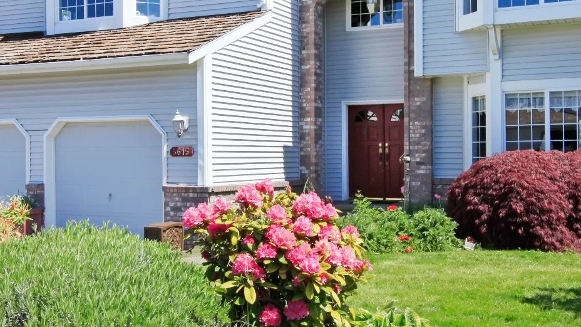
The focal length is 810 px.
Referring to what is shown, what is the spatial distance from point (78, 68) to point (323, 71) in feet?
19.6

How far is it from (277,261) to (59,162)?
12.6 metres

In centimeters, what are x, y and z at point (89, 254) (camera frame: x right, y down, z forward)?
(-114, 52, 460)

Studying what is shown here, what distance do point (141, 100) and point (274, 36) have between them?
3.46 metres

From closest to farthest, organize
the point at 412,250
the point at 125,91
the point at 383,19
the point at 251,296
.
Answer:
the point at 251,296 → the point at 412,250 → the point at 125,91 → the point at 383,19

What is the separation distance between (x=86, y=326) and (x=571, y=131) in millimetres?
13337

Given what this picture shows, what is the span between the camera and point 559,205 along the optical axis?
1296 centimetres

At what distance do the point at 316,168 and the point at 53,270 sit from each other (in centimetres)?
1443

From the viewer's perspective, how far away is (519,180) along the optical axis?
1309 cm

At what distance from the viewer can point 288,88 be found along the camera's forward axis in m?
18.2

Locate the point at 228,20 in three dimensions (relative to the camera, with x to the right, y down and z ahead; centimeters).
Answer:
(-127, -289, 1673)

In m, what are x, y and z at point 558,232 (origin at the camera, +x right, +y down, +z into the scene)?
(4.28, 1.10, 12.86)

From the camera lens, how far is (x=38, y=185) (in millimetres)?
16633

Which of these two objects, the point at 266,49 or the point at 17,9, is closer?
the point at 266,49

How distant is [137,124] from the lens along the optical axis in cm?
1594

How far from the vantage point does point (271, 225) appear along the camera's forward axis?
5198 mm

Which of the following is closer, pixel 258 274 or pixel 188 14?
pixel 258 274

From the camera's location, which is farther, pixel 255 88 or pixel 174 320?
pixel 255 88

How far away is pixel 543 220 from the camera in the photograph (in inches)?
504

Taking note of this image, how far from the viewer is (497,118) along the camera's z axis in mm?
15920

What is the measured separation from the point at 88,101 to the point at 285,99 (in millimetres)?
4357

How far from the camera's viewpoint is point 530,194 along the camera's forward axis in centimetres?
1294

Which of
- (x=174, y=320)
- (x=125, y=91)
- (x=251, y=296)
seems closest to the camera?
(x=174, y=320)
